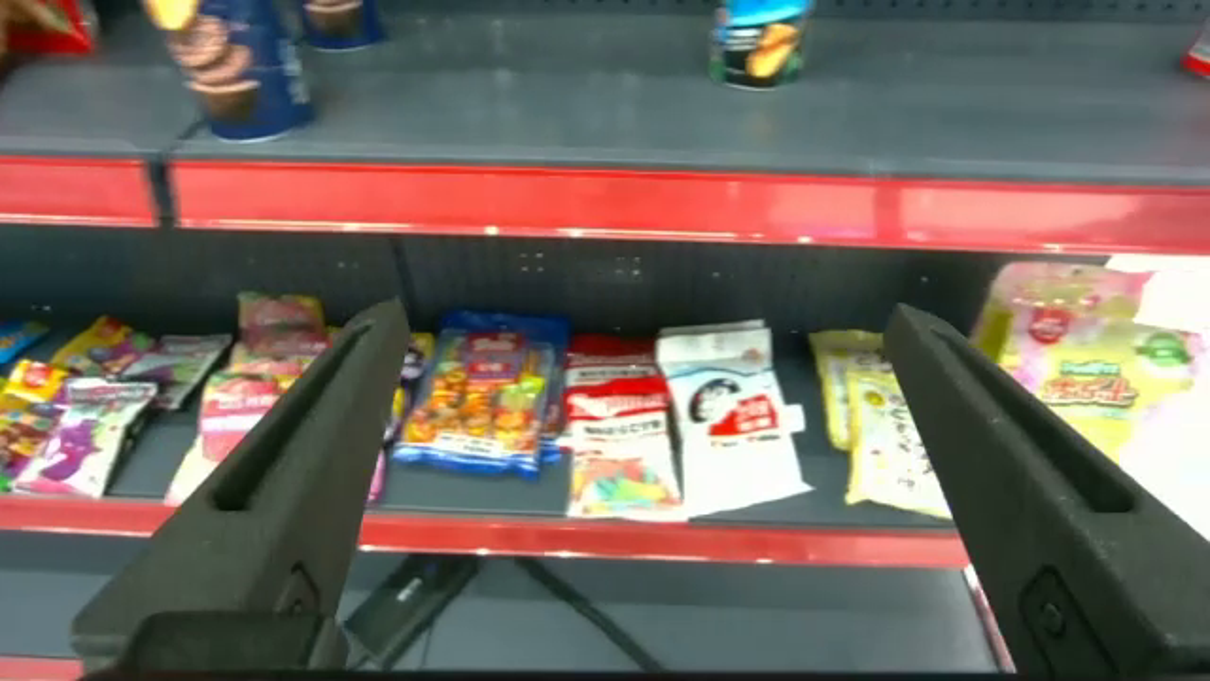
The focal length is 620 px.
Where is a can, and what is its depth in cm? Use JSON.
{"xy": [738, 44], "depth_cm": 43.8}
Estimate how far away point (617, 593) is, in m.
0.996
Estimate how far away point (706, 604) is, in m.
0.988
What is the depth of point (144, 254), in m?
0.815
